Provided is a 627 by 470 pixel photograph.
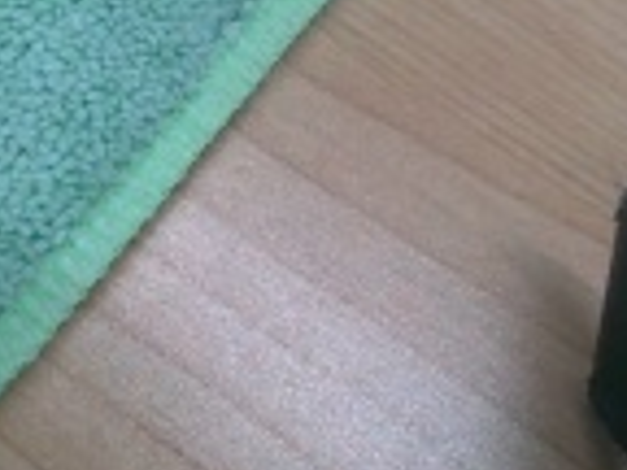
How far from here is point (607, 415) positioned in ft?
0.35

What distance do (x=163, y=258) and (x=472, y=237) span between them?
36 mm

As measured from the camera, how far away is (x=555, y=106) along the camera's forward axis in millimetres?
123

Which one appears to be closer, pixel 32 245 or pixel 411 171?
pixel 32 245

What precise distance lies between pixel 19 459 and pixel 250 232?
0.04 metres

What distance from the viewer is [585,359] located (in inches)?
4.39

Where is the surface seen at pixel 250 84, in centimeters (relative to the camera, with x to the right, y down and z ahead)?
(-0.8, -1.9, 11.8)

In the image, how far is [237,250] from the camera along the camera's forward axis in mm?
110

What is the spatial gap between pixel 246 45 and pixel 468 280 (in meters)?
0.04

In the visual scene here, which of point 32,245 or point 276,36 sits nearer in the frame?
point 32,245

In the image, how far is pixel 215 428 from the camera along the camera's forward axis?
0.338ft

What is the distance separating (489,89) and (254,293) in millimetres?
40

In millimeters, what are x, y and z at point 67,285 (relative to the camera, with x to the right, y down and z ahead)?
(-28, 6, 106)

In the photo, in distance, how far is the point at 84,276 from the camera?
107 millimetres

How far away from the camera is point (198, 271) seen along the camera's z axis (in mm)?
109

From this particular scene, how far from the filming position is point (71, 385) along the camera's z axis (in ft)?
0.34

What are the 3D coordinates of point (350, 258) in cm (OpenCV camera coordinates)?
(0.4, 0.3, 11.2)

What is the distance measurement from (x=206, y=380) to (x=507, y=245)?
0.04 meters

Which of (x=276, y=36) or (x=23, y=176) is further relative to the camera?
(x=276, y=36)

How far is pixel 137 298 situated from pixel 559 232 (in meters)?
0.05

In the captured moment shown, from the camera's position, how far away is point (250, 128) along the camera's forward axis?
11.6cm
